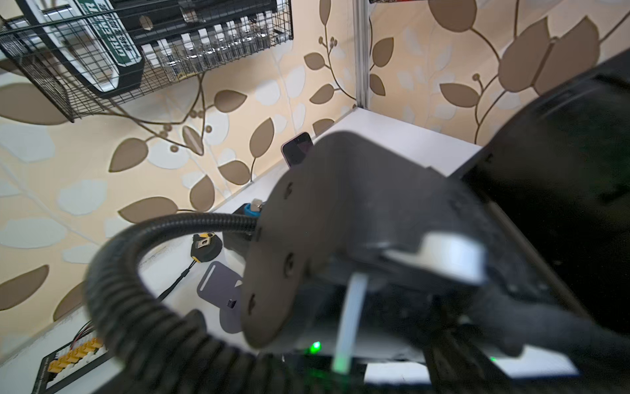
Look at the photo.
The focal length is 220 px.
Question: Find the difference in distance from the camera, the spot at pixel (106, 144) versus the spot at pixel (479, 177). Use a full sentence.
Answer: With the spot at pixel (479, 177) set to zero depth, the spot at pixel (106, 144) sits at 33.1 centimetres.

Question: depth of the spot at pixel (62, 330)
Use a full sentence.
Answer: The distance between the lens and the spot at pixel (62, 330) is 46.3 centimetres.

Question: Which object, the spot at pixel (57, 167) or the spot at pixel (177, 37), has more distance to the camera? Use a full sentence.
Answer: Measured from the camera, the farther of the spot at pixel (57, 167) and the spot at pixel (177, 37) is the spot at pixel (57, 167).

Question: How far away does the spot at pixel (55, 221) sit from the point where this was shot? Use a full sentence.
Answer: The distance from the camera to the spot at pixel (55, 221) is 42.9 centimetres.

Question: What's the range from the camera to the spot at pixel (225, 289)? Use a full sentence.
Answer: Measured from the camera, the spot at pixel (225, 289) is 36.9 centimetres away.

